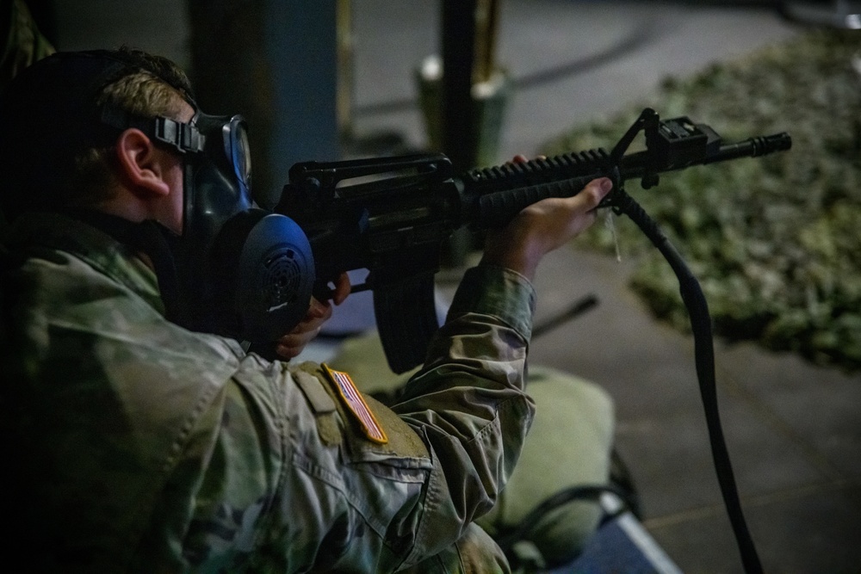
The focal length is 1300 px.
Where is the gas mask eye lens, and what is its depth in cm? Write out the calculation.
Location: (238, 149)
Edge pixels: (233, 116), (246, 188)
Apparent size = sqrt((246 - 233)**2 + (188 - 116)**2) = 73 px
Actual size ~ 7.1 cm
Depth = focal length * actual size / apparent size = 1300 * 7.1 / 73 = 126.4 cm
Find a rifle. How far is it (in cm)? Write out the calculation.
Location: (477, 199)
Edge pixels: (313, 255), (787, 134)
Apparent size = sqrt((787 - 313)**2 + (255 - 134)**2) = 489 px
Actual size ~ 55.4 cm
Depth = focal length * actual size / apparent size = 1300 * 55.4 / 489 = 147.3 cm
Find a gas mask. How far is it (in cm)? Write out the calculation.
Location: (229, 235)
Edge pixels: (182, 123), (274, 340)
Apparent size = sqrt((274 - 182)**2 + (340 - 123)**2) = 236 px
Actual size ~ 22.6 cm
Depth = focal length * actual size / apparent size = 1300 * 22.6 / 236 = 124.5 cm
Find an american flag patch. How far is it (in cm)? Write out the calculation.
Location: (357, 405)
Edge pixels: (325, 364), (384, 443)
Apparent size = sqrt((384 - 325)**2 + (443 - 364)**2) = 99 px
Actual size ~ 9.3 cm
Depth = focal length * actual size / apparent size = 1300 * 9.3 / 99 = 122.1 cm
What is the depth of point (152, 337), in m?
1.127
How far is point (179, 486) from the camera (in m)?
1.102
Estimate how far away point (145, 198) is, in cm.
117.8
